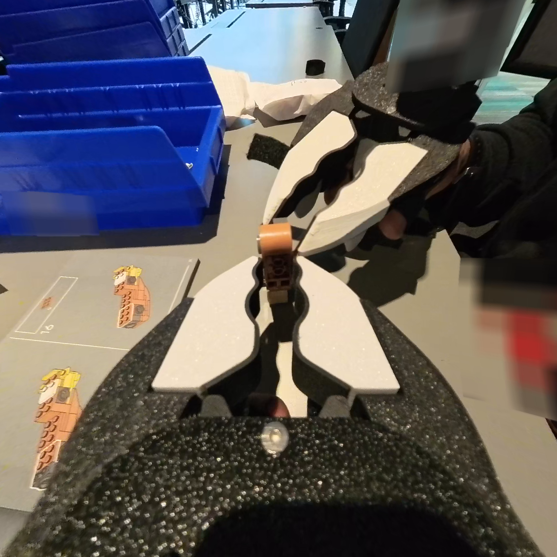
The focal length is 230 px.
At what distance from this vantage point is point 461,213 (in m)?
0.234

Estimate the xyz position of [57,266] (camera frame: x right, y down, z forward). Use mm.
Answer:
(-216, -11, 228)

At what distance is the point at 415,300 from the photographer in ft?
0.650

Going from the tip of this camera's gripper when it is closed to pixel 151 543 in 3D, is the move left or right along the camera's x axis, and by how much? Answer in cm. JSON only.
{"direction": "left", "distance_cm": 1.9}

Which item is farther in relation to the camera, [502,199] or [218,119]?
[218,119]

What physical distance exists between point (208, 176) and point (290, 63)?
0.766 m

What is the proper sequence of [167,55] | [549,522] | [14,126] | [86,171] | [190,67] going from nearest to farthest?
[549,522]
[86,171]
[190,67]
[14,126]
[167,55]

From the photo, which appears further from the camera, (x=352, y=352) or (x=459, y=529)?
(x=352, y=352)

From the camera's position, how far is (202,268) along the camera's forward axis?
0.224 metres

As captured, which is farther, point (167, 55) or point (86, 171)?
point (167, 55)

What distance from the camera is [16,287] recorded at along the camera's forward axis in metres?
0.215

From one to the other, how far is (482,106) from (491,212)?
3102 mm

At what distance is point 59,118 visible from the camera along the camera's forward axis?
0.329 metres

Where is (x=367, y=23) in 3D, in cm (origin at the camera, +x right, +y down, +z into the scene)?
(25.7, -73.7, 67.7)

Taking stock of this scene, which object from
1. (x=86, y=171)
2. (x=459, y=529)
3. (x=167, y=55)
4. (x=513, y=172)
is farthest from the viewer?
(x=167, y=55)

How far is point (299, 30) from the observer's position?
1137 millimetres

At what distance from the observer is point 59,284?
0.212 metres

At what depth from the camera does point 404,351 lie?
0.073 meters

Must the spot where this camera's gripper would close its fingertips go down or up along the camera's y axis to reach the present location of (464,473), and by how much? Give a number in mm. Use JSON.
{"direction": "down", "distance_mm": 50}

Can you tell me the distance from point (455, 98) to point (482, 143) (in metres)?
0.093

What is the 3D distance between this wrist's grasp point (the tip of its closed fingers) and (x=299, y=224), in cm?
12.7

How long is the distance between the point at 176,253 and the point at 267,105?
310 millimetres

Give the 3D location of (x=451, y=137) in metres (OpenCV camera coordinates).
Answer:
(0.100, -0.081, 0.134)

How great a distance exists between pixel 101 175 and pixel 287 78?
0.665 meters

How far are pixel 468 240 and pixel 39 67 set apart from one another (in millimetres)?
547

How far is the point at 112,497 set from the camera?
41mm

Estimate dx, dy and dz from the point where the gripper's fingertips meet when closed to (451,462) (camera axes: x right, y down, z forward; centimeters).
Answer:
(3.7, 4.9, -9.4)
